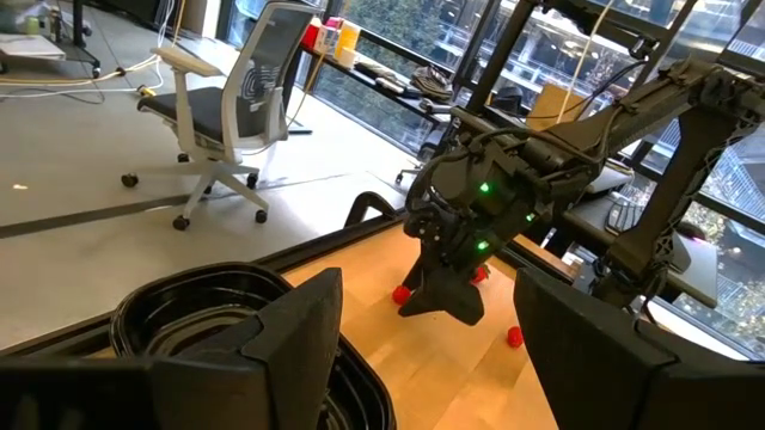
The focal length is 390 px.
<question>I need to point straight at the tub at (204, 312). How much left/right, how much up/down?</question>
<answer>I'd say 17.9 cm to the left and 14.8 cm down.</answer>
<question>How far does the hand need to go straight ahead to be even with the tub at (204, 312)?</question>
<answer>Around 21.0 cm forward.</answer>
